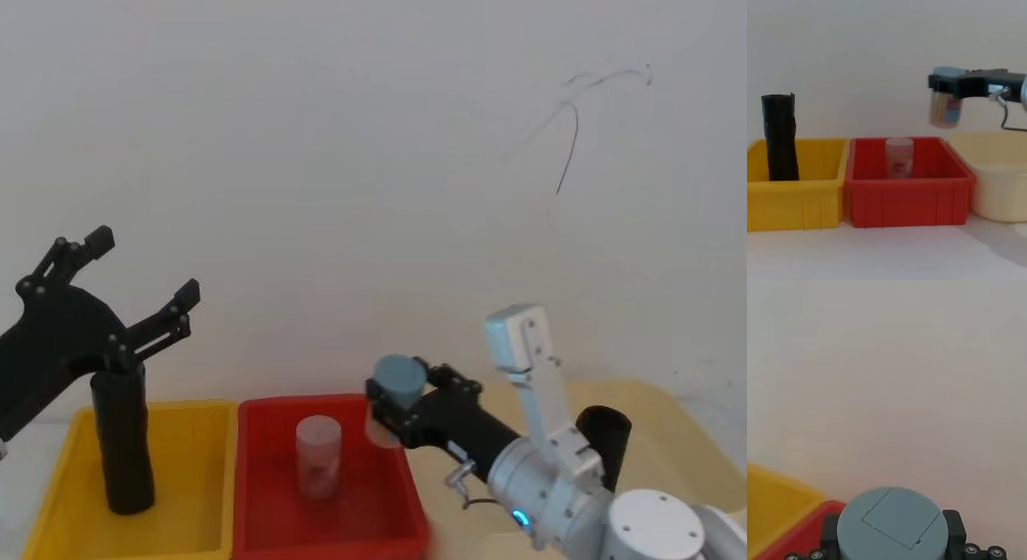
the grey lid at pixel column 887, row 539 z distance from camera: 15 centimetres.
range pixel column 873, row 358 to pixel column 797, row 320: 12 centimetres.
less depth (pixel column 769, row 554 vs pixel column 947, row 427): Pixel column 769, row 554.
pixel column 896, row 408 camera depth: 41 centimetres.
